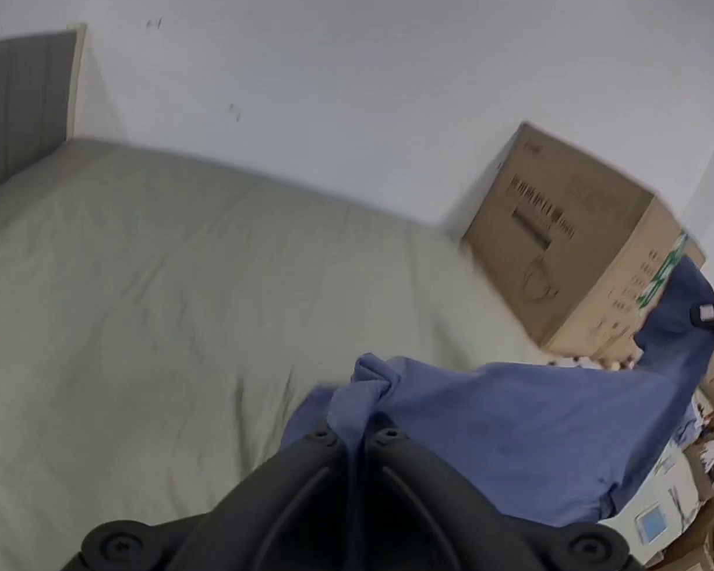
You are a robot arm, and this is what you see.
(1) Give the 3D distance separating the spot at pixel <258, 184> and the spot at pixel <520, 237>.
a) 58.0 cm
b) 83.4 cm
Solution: b)
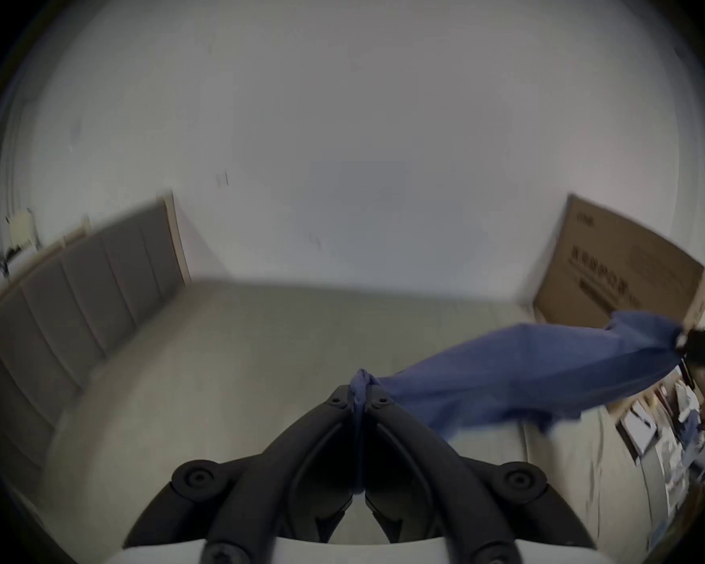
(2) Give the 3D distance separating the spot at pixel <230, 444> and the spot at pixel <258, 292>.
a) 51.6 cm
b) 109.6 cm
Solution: a)
